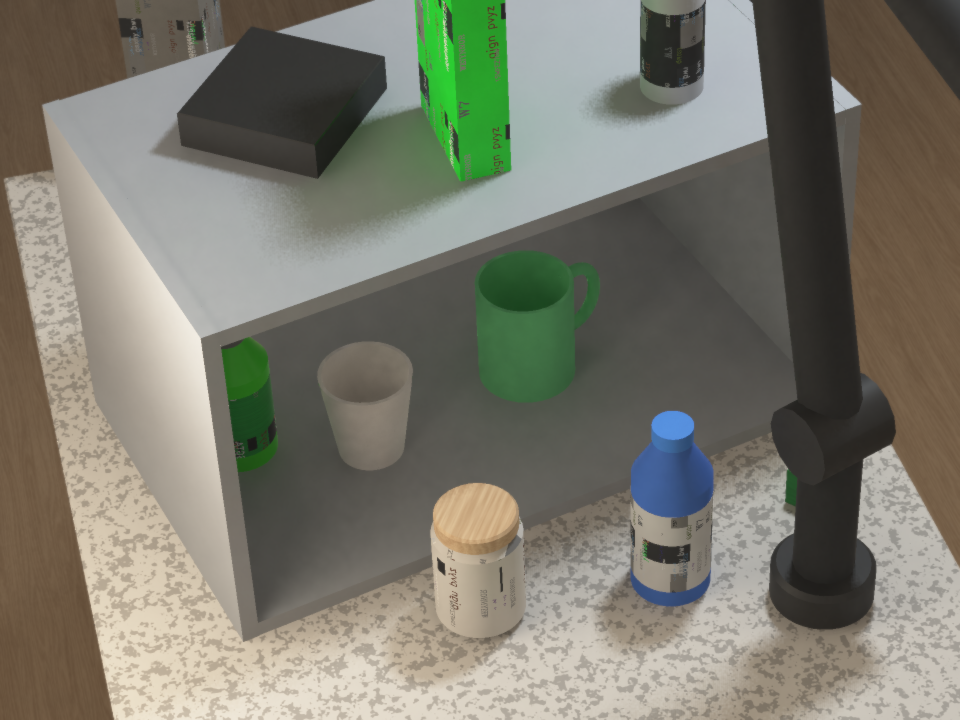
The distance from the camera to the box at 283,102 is 1.90 m.
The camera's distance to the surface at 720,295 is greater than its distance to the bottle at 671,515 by 0.30 m.
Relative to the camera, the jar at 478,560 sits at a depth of 1.89 m.
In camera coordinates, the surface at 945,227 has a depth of 3.61 m.
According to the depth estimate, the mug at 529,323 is 2.06 m from the camera.
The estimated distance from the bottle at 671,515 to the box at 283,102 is 0.40 m.
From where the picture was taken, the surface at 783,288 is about 2.11 m away.
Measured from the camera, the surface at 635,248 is 2.25 m away.
